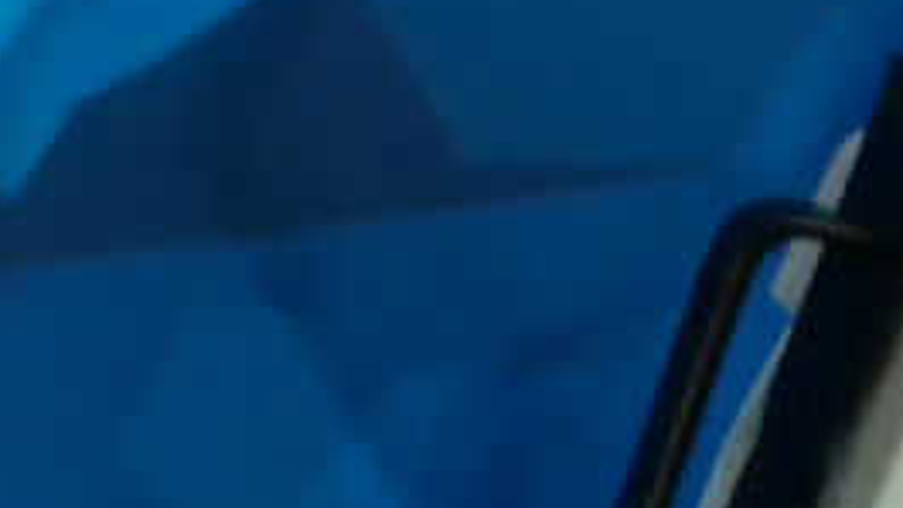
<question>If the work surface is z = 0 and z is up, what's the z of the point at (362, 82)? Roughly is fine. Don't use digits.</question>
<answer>zero millimetres</answer>
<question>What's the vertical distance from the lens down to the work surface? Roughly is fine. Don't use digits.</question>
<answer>four hundred seventeen millimetres</answer>
